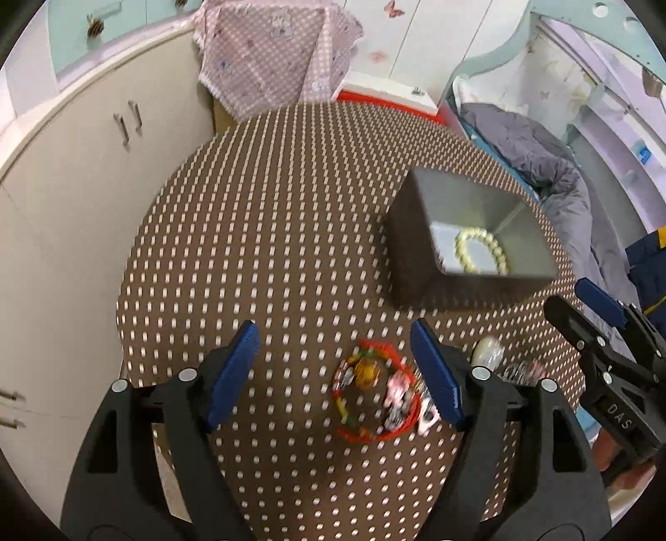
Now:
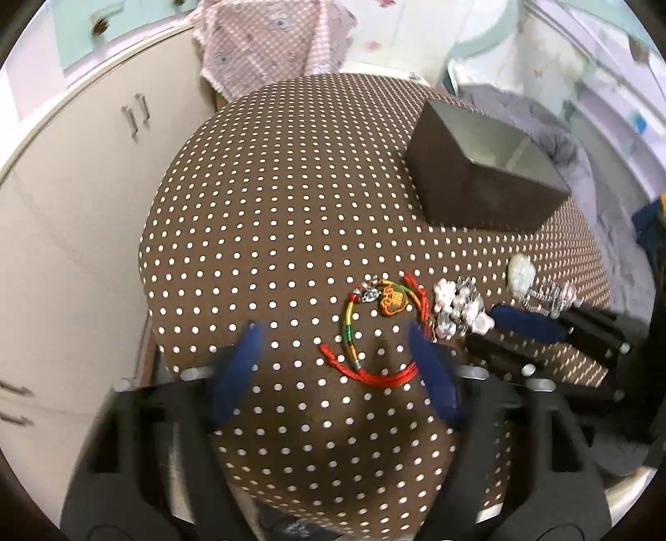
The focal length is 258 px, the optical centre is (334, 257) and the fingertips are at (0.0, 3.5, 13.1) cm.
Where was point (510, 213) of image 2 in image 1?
[486, 293]
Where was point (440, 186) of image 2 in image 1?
[412, 270]
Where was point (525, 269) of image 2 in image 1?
[492, 353]
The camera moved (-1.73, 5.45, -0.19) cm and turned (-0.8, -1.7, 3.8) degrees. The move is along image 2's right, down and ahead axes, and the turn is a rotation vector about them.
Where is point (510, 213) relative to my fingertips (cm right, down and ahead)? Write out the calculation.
Same point in image 1: (486, 293)
Lens distortion: too large to triangulate
Estimated depth ≈ 17.4 cm
Right of the camera ≈ 14.6 cm
Down from the camera ≈ -3.7 cm
From the fingertips = (right, down, depth) − fingertips = (14.6, -3.7, 17.4) − (0.0, 3.5, 13.1) = (14.6, -7.2, 4.3) cm
Is that point where the fingertips would close? no
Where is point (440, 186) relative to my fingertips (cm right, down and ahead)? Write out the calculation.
Same point in image 1: (412, 270)
Lens distortion: too large to triangulate
Estimated depth ≈ 16.6 cm
Right of the camera ≈ 7.5 cm
Down from the camera ≈ -5.0 cm
From the fingertips = (right, down, depth) − fingertips = (7.5, -5.0, 16.6) − (0.0, 3.5, 13.1) = (7.5, -8.5, 3.5) cm
Is that point where the fingertips would close? no
